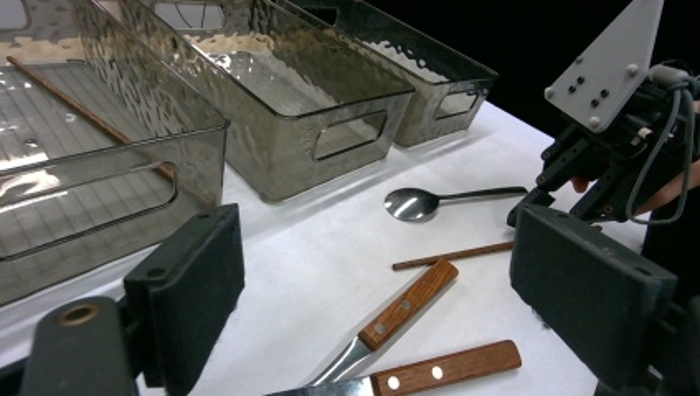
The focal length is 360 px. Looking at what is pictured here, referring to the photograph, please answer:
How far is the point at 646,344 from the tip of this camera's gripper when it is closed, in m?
0.069

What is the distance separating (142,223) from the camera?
0.656 feet

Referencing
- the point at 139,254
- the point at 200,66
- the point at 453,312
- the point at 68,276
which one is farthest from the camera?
the point at 200,66

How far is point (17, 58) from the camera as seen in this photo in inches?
12.48

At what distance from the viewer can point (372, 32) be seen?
540 millimetres

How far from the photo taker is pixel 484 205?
0.350m

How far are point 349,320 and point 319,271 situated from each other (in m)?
0.039

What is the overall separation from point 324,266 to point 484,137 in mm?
327

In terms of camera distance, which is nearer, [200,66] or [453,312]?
[453,312]

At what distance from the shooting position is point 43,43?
1.059 feet

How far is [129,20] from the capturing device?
330 mm

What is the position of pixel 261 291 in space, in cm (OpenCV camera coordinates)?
(-5.3, 5.6, 21.5)

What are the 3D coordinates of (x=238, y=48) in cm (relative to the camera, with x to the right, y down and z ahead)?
(-14.4, -19.3, 46.0)

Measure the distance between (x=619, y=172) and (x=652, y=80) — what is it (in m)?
0.062

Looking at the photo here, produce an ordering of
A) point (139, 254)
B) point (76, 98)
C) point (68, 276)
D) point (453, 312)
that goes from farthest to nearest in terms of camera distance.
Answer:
point (76, 98)
point (453, 312)
point (139, 254)
point (68, 276)

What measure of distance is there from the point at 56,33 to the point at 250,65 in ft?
0.615

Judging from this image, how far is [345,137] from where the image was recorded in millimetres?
370

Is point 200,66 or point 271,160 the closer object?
point 271,160

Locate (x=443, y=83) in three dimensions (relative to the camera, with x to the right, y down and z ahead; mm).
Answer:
(91, -113, 350)

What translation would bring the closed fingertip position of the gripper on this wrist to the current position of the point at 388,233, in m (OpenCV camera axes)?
(0.021, 0.020, 0.170)

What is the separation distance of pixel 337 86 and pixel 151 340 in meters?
0.353

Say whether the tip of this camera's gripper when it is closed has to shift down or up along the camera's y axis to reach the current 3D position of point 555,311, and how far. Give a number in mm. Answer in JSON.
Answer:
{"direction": "down", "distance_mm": 19}

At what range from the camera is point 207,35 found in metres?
0.423

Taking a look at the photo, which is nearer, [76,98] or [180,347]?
[180,347]

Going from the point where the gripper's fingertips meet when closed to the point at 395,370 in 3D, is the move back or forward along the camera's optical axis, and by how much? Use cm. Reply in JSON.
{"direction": "forward", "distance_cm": 7.3}

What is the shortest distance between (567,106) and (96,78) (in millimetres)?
401

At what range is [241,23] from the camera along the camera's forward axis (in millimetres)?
445
